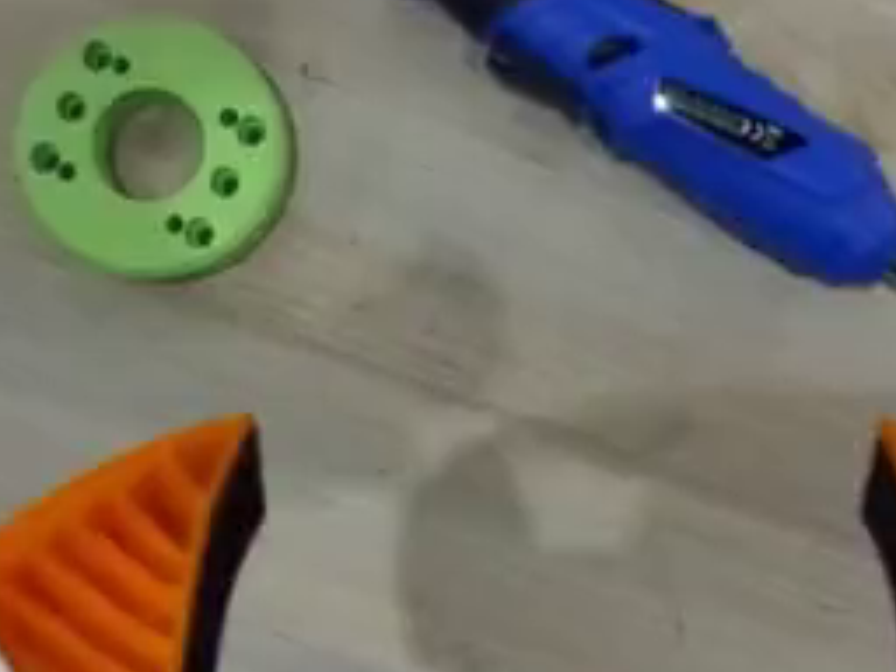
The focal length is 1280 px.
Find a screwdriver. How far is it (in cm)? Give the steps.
Pixel: (645, 82)
Edges: (626, 160), (717, 27)
Size in the image = √((717 - 626)² + (160 - 27)²) = 161 px
Physical size ≈ 5.2 cm
Depth = focal length × physical size / size in the image = 1280 × 5.2 / 161 = 41.3 cm
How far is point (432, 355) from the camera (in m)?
0.443
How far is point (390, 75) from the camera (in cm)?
44.6
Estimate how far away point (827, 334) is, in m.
0.445
